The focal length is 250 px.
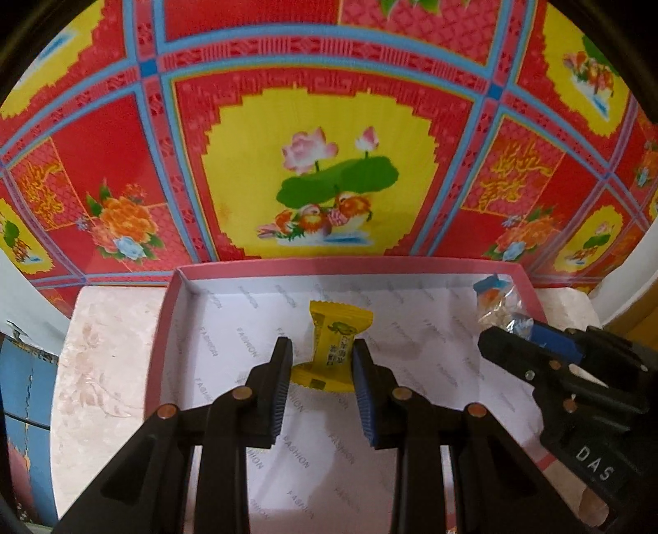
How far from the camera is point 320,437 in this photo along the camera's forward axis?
0.413 feet

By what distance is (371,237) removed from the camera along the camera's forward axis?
5.93 inches

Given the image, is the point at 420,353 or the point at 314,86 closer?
the point at 314,86

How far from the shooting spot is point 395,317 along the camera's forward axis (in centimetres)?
17.4

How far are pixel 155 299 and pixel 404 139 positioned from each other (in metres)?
0.20

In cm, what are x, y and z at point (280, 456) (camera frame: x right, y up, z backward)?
(-2.2, -10.2, -11.7)

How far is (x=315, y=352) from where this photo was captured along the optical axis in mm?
122

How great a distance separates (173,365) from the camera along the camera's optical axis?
13.2cm

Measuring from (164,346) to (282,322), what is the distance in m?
0.08

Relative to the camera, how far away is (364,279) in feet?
0.58

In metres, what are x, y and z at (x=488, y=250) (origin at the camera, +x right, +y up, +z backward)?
(0.132, 0.023, -0.163)

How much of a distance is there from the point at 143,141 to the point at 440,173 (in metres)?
0.15

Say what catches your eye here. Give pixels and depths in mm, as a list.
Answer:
- box (165, 329): 130 mm
- yellow candy (335, 347): 120 mm

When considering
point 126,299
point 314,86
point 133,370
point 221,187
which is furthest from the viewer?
point 126,299

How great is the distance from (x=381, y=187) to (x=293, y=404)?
131 mm

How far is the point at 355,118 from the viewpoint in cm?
8.9

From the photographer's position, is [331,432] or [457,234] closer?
[331,432]

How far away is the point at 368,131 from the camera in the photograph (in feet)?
0.31
